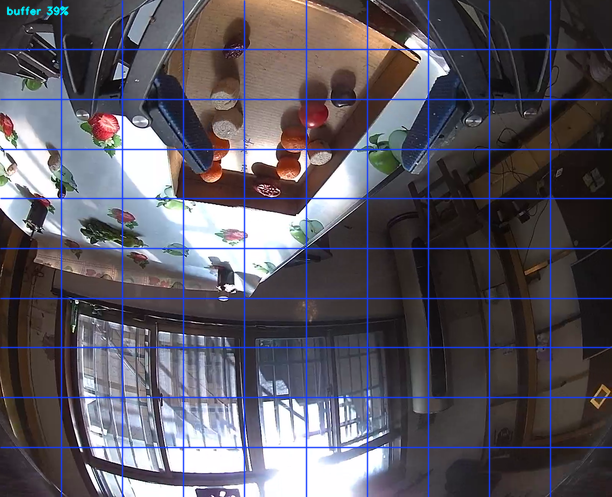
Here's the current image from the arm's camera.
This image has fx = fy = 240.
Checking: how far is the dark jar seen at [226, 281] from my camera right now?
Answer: About 71.2 cm.
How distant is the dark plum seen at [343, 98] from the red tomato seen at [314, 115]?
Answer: About 3.7 cm.
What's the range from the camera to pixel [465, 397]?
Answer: About 125.4 cm.
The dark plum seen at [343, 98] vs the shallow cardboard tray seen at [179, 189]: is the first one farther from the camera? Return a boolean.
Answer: False
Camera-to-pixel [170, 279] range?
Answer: About 69.1 cm.
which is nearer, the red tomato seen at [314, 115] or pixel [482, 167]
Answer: The red tomato seen at [314, 115].
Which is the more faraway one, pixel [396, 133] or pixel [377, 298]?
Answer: Pixel [377, 298].
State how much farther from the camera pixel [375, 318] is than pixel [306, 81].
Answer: About 161.3 cm.
